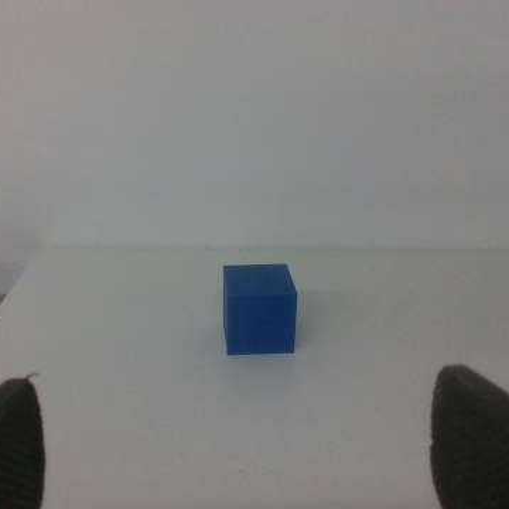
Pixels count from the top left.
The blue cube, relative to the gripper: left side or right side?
Right.

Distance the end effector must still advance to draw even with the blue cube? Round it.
About 31cm.

